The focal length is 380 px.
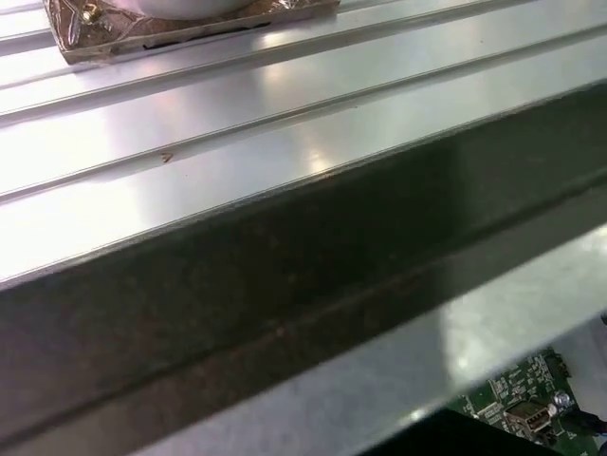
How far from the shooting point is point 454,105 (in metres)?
0.226

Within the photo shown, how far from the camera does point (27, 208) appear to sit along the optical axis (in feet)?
0.573

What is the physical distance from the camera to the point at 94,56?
19.4 cm

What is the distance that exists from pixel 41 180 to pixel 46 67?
0.061 meters

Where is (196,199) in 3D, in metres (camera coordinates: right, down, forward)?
(-0.052, -0.016, 0.187)

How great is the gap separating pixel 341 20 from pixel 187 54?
96 mm

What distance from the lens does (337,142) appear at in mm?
207

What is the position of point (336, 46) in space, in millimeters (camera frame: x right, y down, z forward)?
(21, -111, 223)

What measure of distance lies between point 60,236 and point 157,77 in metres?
0.096

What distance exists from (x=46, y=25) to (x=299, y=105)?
0.452 feet

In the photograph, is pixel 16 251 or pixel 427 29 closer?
pixel 16 251

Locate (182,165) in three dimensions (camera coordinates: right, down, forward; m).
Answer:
(-0.060, -0.034, 0.191)

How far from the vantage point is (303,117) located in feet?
0.684

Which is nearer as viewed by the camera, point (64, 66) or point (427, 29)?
point (64, 66)

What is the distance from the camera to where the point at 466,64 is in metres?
0.235

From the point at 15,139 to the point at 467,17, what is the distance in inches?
10.80

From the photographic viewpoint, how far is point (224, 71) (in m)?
0.209

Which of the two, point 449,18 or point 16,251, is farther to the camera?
point 449,18

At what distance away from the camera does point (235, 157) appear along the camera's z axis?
196 mm

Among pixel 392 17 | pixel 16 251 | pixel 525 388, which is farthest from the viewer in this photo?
pixel 392 17

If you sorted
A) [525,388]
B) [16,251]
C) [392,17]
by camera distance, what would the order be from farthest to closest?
[392,17], [525,388], [16,251]

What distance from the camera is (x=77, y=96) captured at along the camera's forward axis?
0.629 feet
